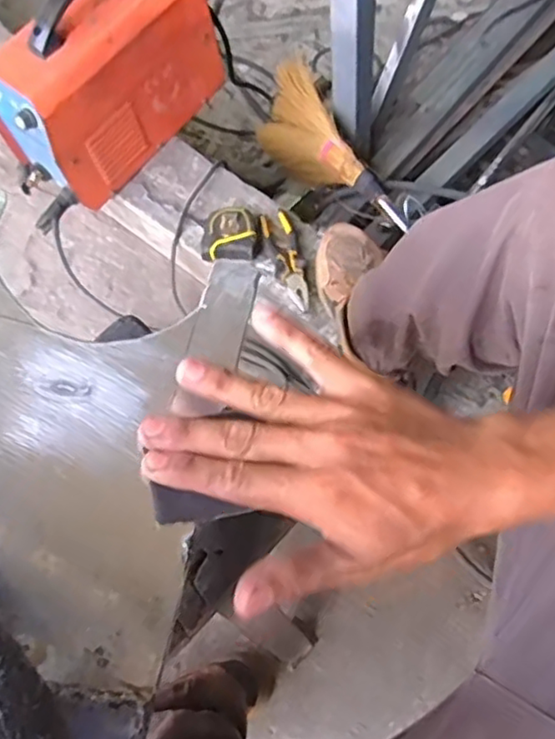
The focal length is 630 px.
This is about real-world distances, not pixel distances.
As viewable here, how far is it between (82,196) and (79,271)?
7.07 inches

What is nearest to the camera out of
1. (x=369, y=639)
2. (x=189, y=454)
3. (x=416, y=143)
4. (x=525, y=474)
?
(x=525, y=474)

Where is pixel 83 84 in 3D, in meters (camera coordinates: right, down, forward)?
(-0.248, -0.370, 0.868)

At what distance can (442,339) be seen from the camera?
590mm

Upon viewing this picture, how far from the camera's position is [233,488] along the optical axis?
0.316m

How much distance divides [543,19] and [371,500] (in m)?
1.499

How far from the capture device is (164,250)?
1.089 metres

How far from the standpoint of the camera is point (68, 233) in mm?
1139

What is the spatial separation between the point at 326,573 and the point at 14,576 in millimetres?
146

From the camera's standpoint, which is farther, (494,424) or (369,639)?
(369,639)

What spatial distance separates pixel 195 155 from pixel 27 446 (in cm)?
82.6

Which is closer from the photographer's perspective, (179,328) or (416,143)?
(179,328)

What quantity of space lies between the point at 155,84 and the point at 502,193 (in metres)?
0.672

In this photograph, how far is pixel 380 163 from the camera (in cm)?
124.9

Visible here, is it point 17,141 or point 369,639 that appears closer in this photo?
point 369,639

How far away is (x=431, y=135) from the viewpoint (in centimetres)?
125.1

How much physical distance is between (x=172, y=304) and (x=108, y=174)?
0.217 meters

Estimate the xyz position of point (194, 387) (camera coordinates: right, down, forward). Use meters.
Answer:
(-0.042, 0.011, 0.335)

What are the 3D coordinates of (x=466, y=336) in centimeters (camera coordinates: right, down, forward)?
(16.9, -2.8, 54.9)

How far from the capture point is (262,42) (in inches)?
65.15

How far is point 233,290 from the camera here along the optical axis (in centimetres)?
39.5

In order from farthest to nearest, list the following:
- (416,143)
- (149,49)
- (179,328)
1. (416,143)
2. (149,49)
3. (179,328)

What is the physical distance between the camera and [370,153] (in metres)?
1.231
